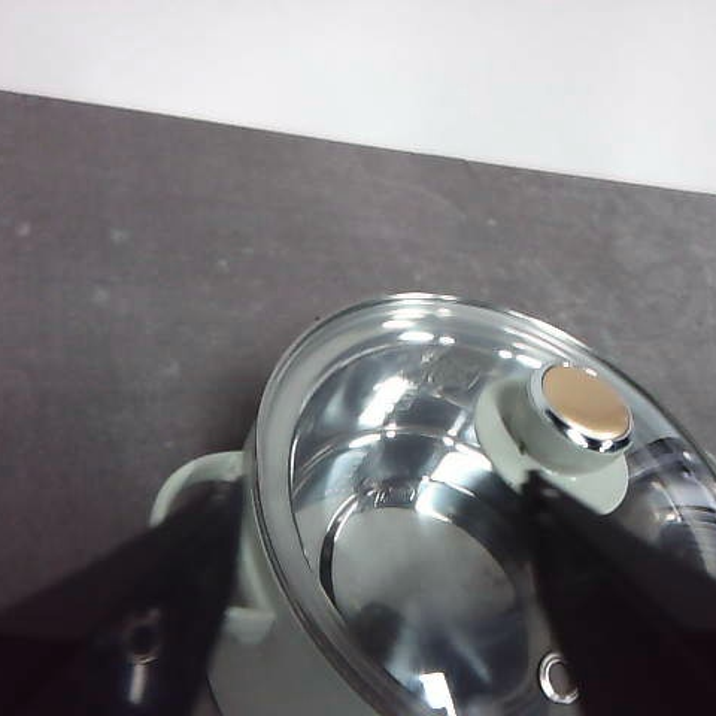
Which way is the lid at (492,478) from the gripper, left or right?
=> right
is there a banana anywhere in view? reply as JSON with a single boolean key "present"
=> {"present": false}
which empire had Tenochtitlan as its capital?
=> Tenochtitlan was the capital of the Aztec Empire.
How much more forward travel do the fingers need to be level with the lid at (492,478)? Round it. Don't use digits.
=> thirteen centimetres
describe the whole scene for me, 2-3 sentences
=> A pale green pot with a clear lid sits on a dark grey surface, with a plain white area beyond it. The lid looks tilted and has bright reflections on it. Two dark gripper fingers reach in from the bottom of the frame.
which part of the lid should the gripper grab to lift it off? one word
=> knob
